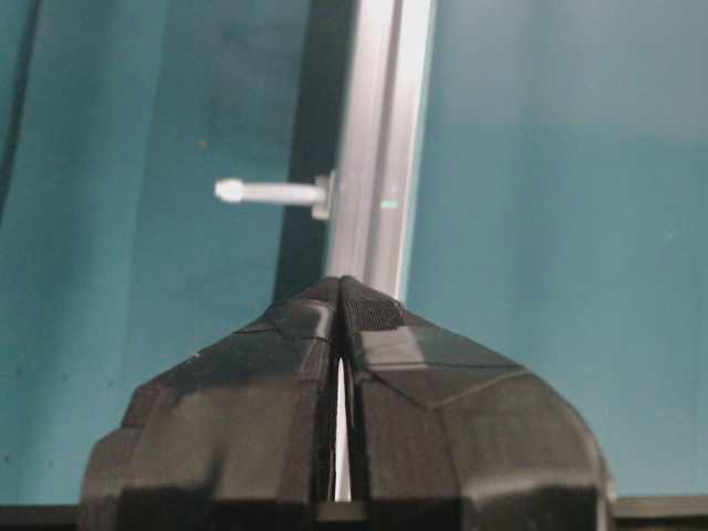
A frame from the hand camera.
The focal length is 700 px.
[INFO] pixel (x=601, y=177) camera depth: 34 centimetres
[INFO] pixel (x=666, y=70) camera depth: 34 centimetres
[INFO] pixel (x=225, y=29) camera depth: 34 centimetres
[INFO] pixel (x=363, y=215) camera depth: 28 centimetres
